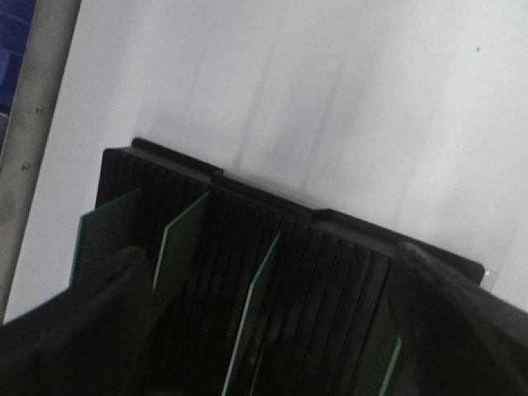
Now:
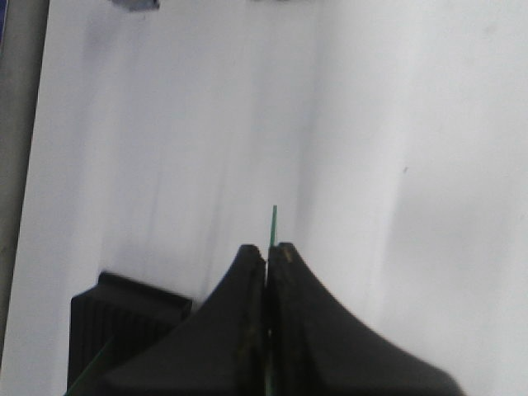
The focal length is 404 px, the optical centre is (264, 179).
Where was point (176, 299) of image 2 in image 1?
[207, 167]
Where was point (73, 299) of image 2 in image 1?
[105, 150]
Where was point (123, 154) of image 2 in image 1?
[171, 19]
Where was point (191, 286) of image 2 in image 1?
[224, 157]
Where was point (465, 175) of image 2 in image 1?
out of view
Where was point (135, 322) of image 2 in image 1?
[165, 177]
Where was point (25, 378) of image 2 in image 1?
[48, 236]
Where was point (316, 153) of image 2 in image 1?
[380, 22]
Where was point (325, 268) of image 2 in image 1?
[368, 146]
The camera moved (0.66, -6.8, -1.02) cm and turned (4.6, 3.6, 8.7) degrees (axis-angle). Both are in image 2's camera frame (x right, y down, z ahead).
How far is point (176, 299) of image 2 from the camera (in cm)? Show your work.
Match in image 1: (207, 167)
Lens distortion: small
Without the rotation = (207, 167) rotated by (-4.6, -3.6, -8.7) degrees = (182, 210)
Parallax in y = 210 − 299 = -89 px
Pixels from centre = 210 − 179 = 31 px
Depth = (focal length × move down − pixels from centre × move ahead) / parallax = (404 × (-6.8) − 31 × (-1.02)) / (-89) = (-2747.2 − (-31.62)) / (-89) = -2715.58 / (-89) = 30.5 cm
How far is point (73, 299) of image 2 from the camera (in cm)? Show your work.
Match in image 1: (105, 150)
Lens distortion: small
Without the rotation = (105, 150) rotated by (-4.6, -3.6, -8.7) degrees = (75, 209)
Parallax in y = 209 − 299 = -90 px
Pixels from centre = 209 − 179 = 30 px
Depth = (focal length × move down − pixels from centre × move ahead) / parallax = (404 × (-6.8) − 30 × (-1.02)) / (-90) = (-2747.2 − (-30.6)) / (-90) = -2716.6 / (-90) = 30.2 cm
